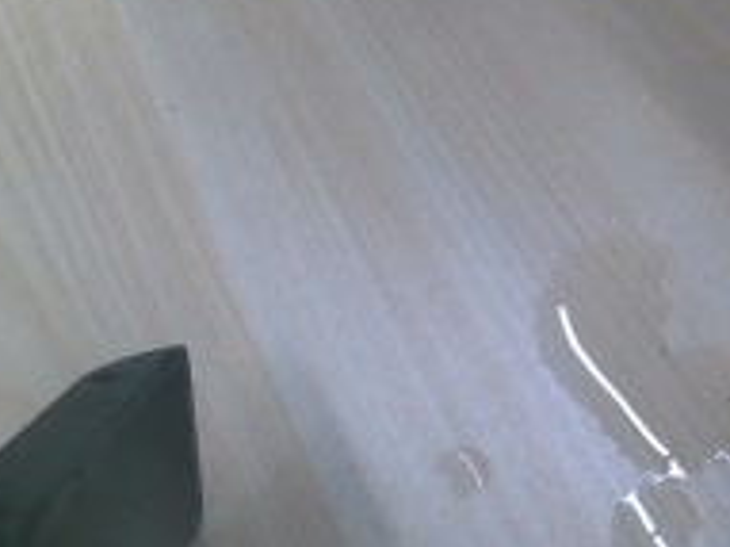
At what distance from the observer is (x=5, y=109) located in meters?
0.154

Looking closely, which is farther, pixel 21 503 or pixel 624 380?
pixel 624 380

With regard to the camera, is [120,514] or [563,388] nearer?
[120,514]

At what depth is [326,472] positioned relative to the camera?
0.108 meters

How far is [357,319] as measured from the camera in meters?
0.120

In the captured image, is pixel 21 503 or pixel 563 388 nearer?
pixel 21 503

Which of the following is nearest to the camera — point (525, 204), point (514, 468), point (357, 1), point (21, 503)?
point (21, 503)

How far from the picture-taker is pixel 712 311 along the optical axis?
11.3 centimetres

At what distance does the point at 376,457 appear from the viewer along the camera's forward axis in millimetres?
108

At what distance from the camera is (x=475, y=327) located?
11.7 cm

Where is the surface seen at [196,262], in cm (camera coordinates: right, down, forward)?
(-2.5, -0.2, 13.0)

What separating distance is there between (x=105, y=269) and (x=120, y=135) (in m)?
0.028

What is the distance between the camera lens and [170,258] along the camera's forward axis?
0.131 meters

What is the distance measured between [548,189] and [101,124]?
0.077 metres

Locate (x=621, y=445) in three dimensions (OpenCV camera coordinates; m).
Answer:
(0.033, 0.022, 0.105)

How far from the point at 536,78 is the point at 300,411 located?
0.070 metres

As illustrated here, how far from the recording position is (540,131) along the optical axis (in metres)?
0.136

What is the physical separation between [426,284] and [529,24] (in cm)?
5.7

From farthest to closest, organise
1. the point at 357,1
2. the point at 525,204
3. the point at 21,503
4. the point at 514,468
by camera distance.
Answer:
the point at 357,1, the point at 525,204, the point at 514,468, the point at 21,503

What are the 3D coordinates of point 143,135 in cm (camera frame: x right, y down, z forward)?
(-3.7, -2.3, 14.6)

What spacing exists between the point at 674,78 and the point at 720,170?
2.0 centimetres

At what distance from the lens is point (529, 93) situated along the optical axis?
0.140m
